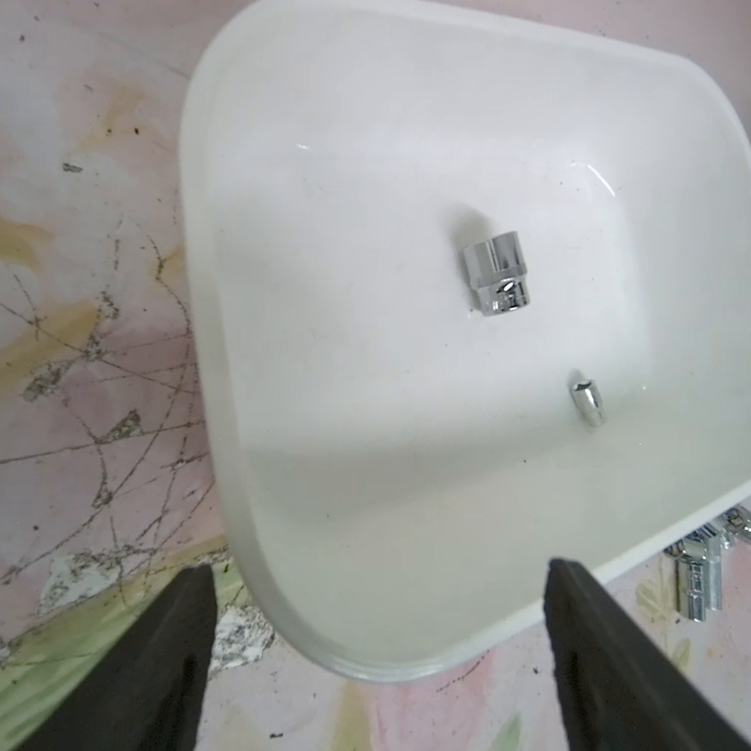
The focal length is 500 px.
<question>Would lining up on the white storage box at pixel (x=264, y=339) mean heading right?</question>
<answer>no</answer>
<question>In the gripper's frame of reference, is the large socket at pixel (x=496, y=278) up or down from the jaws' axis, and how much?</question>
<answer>5 millimeters up</answer>
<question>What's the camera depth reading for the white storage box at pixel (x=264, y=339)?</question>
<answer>about 174 millimeters</answer>
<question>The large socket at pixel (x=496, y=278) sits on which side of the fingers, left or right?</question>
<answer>right</answer>
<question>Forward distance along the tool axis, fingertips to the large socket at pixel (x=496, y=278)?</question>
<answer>about 132 millimeters</answer>
